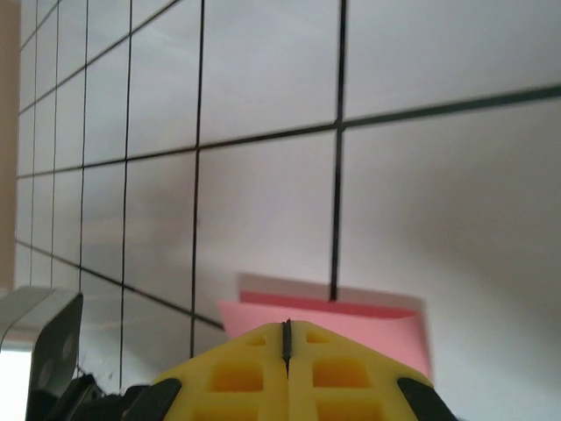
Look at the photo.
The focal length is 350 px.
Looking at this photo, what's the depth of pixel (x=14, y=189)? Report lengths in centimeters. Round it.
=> 56 cm.
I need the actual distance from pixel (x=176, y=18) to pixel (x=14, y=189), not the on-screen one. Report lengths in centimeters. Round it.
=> 50 cm.
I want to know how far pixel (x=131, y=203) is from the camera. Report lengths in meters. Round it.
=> 0.27 m.
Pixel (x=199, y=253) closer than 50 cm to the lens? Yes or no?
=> Yes.
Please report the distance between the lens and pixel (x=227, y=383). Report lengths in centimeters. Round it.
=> 7 cm.
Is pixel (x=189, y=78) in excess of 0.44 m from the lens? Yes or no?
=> No.
